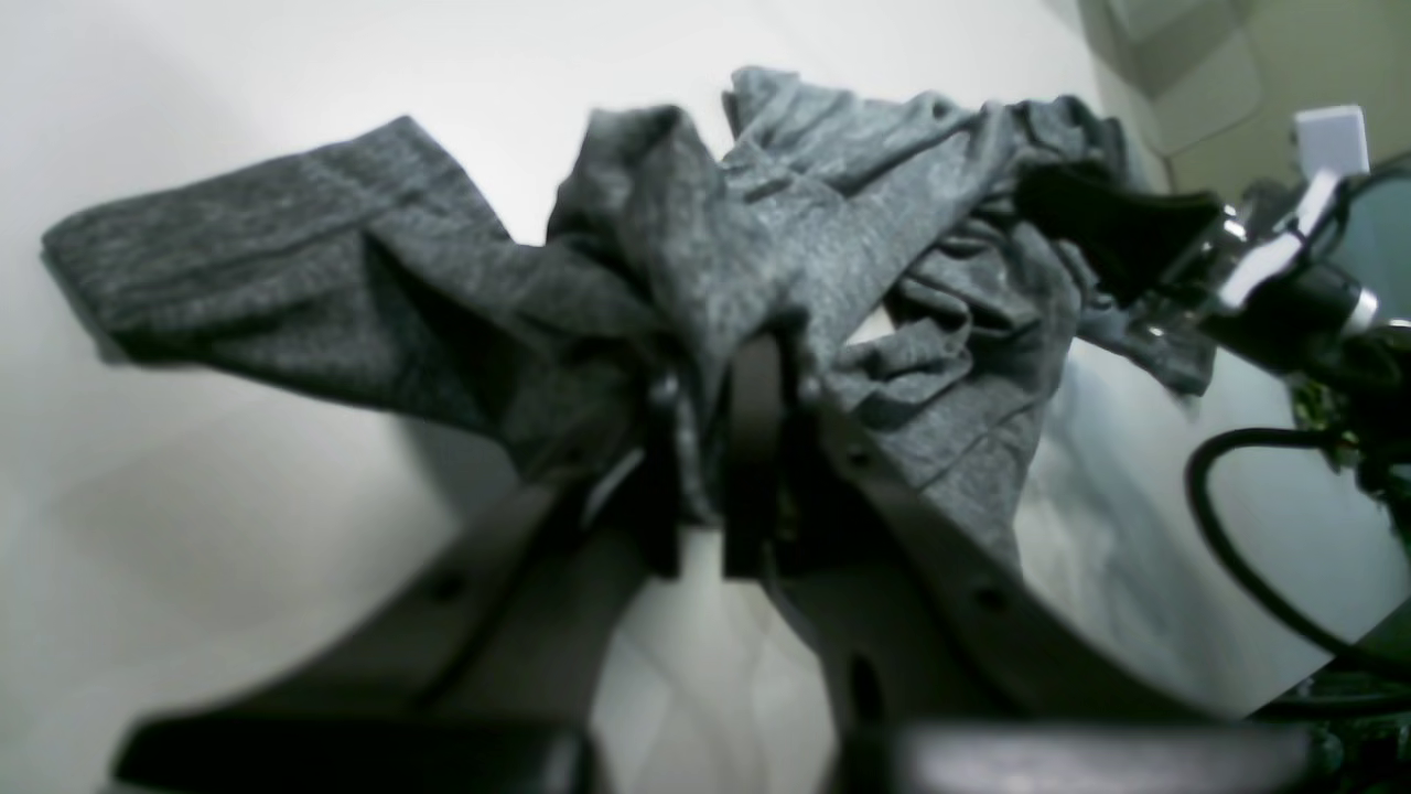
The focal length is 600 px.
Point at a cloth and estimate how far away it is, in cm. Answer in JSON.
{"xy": [325, 274], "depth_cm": 16.8}
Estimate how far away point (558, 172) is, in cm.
22.2
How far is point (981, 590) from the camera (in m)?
0.063
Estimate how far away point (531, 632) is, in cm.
6.7
